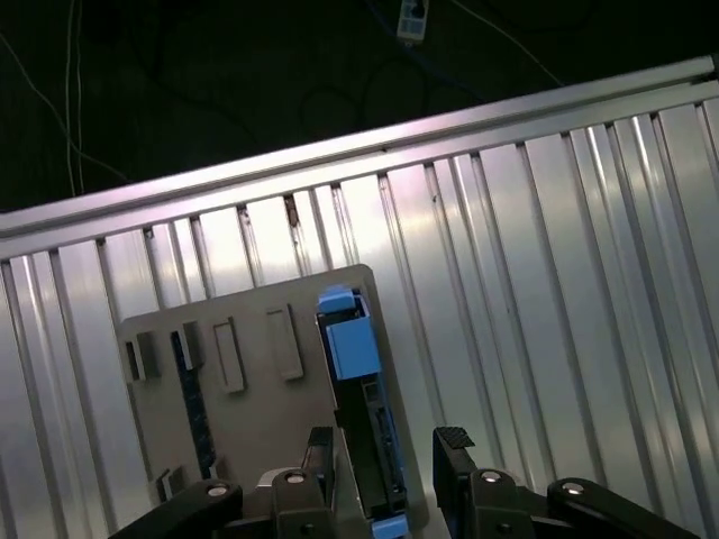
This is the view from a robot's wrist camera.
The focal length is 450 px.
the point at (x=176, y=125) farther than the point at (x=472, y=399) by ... 83.6 cm
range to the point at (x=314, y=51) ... 120.3 cm
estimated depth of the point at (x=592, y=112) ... 37.5 cm
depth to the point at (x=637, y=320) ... 37.1 cm
